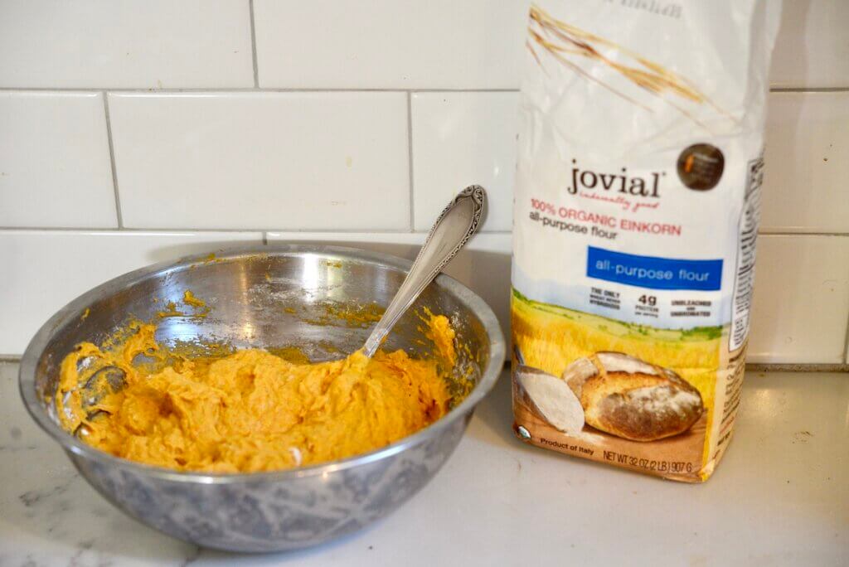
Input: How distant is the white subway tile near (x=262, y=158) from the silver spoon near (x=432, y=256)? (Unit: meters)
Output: 0.107 m
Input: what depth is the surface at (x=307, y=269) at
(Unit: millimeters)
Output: 722 mm
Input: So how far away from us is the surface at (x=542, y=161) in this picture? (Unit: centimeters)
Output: 61.6 cm
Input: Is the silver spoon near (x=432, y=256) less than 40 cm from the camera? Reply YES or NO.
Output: NO
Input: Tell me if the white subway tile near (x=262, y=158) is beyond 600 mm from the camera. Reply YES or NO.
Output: YES
